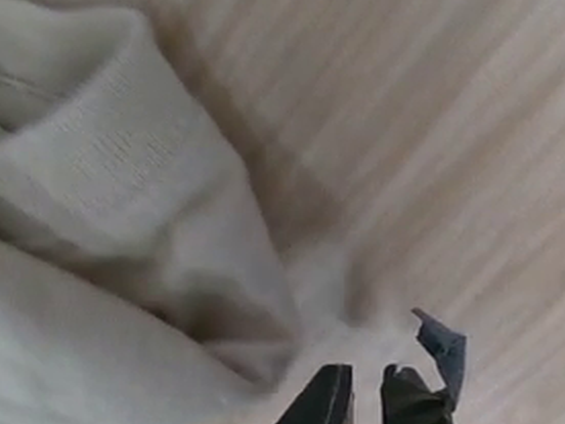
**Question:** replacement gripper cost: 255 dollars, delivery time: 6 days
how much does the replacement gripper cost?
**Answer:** 255 dollars

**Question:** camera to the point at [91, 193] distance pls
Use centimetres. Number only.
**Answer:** 14

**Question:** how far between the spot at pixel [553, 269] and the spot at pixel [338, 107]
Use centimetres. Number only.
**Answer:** 5

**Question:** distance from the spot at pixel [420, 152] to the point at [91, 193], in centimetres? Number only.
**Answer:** 6

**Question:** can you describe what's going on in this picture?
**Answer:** a piece of light tan or greyish fabric lies folded and wrinkled on the left side of a pale surface with a streaky, wood-like grain. dark gripper tips poke in at the bottom edge, and a small torn-looking grey scrap sticks up from the one on the right. the whole shot is a bit blurry.

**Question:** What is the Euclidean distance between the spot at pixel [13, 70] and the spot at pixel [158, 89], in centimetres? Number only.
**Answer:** 3

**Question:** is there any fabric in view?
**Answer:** yes, there's a wrinkled piece of light fabric on the left.

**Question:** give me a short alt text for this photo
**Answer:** a blurry close-up of crumpled pale cloth on a wood-grain surface, with dark gripper tips at the bottom.

